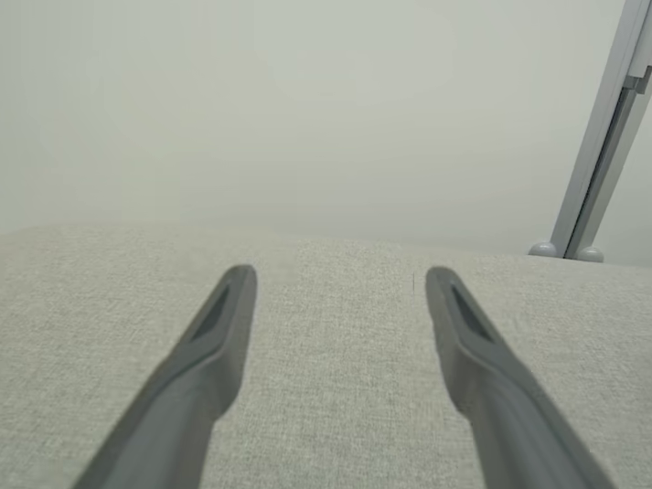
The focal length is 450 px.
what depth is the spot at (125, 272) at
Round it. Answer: roughly 14 inches
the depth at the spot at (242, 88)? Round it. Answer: roughly 26 inches
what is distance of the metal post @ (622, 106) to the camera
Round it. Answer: roughly 23 inches
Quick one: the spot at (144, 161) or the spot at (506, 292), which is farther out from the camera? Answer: the spot at (144, 161)
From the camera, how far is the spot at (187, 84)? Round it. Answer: roughly 26 inches
